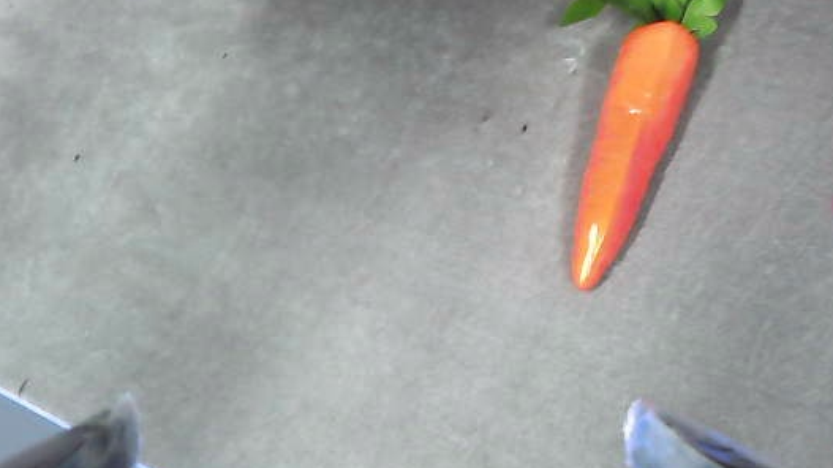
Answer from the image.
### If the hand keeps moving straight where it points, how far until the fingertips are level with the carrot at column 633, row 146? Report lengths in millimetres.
231

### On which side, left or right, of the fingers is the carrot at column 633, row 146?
right

